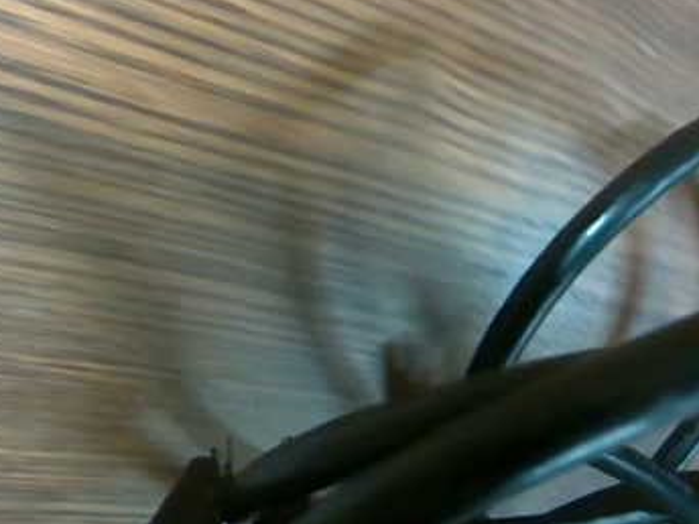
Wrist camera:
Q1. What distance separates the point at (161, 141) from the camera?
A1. 9.6 cm.

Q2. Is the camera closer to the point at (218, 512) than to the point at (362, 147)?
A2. Yes

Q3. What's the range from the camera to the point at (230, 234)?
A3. About 10.5 cm.

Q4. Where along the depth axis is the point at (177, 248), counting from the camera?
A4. It's 10.1 cm away.

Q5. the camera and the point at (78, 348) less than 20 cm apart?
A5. Yes

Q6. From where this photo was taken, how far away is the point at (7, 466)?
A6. That's 9.4 cm.

